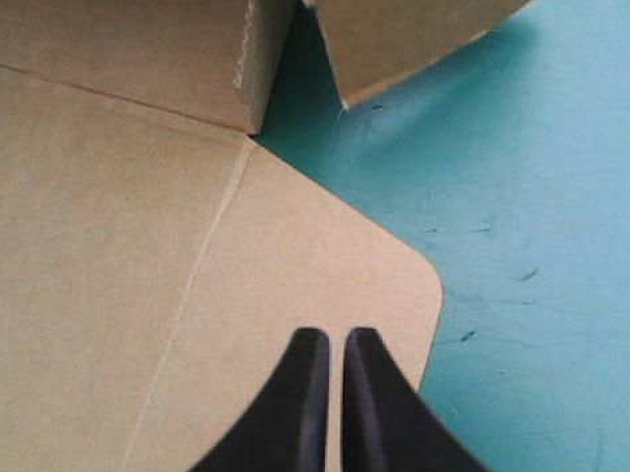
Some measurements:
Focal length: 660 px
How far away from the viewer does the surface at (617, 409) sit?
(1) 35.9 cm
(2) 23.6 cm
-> 2
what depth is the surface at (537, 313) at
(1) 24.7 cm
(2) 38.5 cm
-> 1
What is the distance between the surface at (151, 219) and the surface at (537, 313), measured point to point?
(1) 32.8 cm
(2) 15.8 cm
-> 2
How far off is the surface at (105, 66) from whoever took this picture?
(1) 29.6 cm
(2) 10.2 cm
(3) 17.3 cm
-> 1
